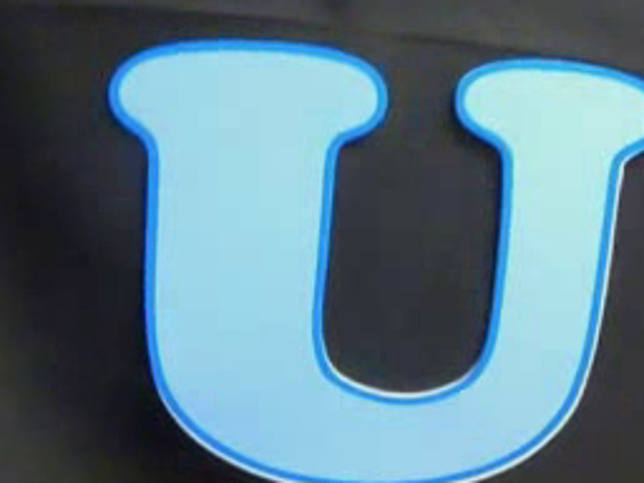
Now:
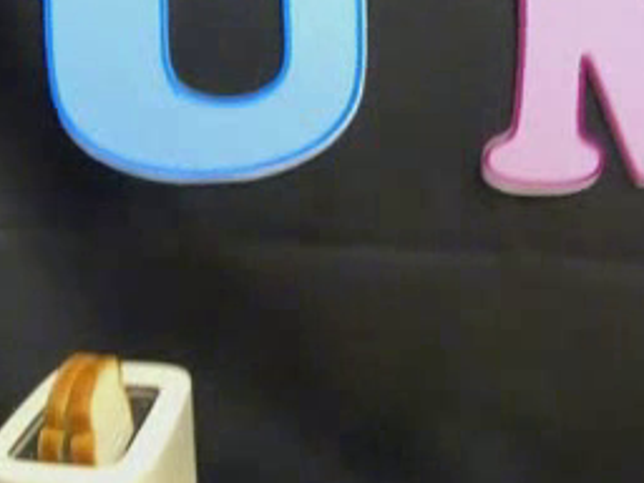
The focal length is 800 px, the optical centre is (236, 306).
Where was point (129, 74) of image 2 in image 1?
[266, 345]
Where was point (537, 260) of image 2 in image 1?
out of view
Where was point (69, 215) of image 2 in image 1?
out of view
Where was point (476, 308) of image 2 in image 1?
out of view
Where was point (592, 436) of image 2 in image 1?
out of view
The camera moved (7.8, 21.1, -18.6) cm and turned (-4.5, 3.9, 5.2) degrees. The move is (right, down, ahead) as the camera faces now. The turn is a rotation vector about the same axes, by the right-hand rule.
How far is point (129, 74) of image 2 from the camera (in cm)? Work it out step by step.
Match in image 1: (266, 345)
Lens distortion: too large to triangulate
Depth by eye ≈ 66.1 cm
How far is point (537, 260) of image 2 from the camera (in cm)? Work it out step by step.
Match in image 1: out of view, so can't triangulate
Depth by eye ≈ 68.4 cm
